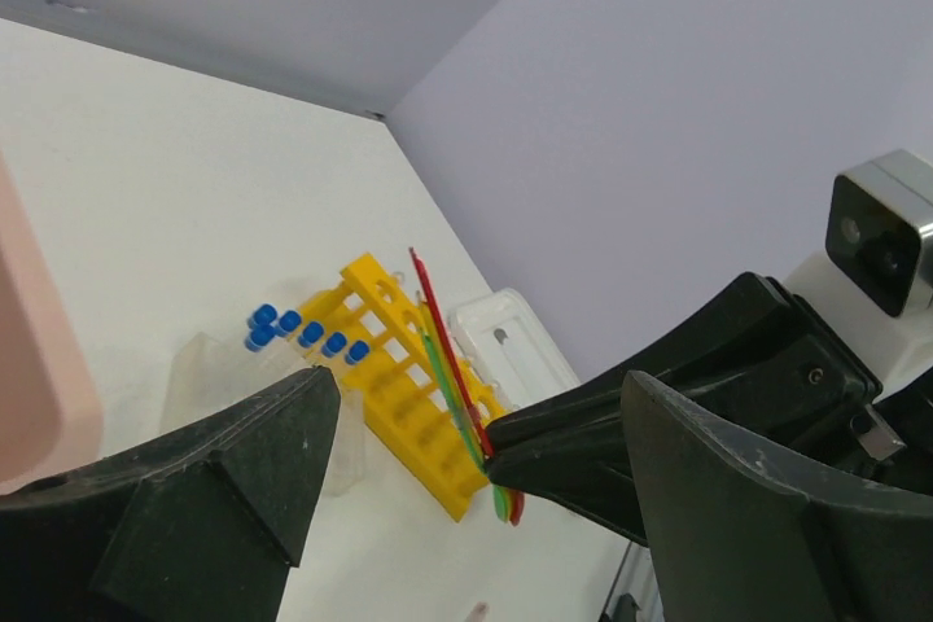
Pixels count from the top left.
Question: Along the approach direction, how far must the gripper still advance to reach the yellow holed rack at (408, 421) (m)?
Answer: Looks like 0.163 metres.

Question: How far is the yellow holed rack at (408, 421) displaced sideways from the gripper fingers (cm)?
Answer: 7.4 centimetres to the left or so.

